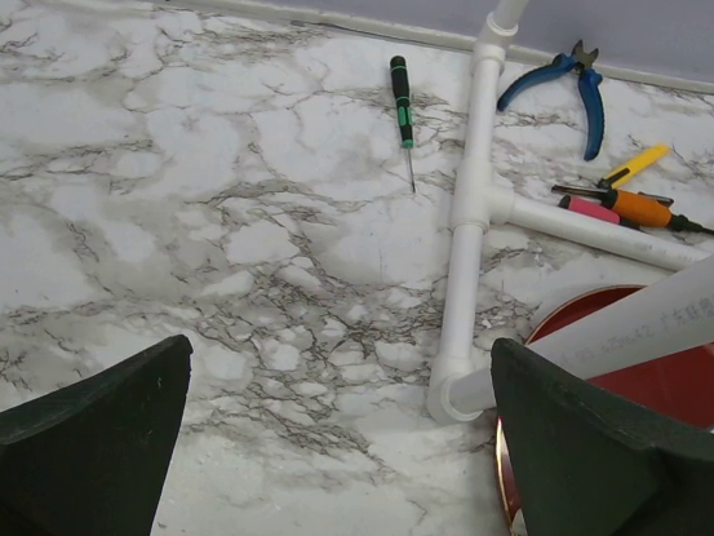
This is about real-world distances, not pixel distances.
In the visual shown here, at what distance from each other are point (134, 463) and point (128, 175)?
1.208 ft

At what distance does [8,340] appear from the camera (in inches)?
14.22

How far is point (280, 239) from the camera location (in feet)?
1.408

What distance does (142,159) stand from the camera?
0.437 metres

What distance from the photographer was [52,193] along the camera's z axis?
1.349 ft

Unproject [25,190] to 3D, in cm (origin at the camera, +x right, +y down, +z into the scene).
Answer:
(-26.7, -6.2, 40.8)

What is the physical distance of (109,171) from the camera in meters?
0.428

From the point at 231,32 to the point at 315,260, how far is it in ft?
0.846

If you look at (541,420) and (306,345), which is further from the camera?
(306,345)

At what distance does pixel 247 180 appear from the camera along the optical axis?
0.446 m

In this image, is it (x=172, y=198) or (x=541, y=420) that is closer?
(x=541, y=420)

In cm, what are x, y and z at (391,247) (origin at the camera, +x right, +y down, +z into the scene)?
(3.0, -1.8, 44.3)

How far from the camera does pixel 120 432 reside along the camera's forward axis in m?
0.105

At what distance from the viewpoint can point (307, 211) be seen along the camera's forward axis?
1.456ft

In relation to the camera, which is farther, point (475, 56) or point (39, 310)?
point (475, 56)

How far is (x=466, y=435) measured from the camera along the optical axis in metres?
0.389

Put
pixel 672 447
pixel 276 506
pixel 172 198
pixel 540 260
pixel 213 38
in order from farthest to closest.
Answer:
pixel 213 38
pixel 540 260
pixel 172 198
pixel 276 506
pixel 672 447

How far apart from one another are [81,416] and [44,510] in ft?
0.053

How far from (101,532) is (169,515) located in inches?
10.79

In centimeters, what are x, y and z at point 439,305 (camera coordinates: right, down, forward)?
(7.0, 3.2, 42.9)

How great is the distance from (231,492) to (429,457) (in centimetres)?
14.6

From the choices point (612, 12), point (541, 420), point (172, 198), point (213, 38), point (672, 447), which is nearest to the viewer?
point (672, 447)

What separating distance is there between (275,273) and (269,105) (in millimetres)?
171
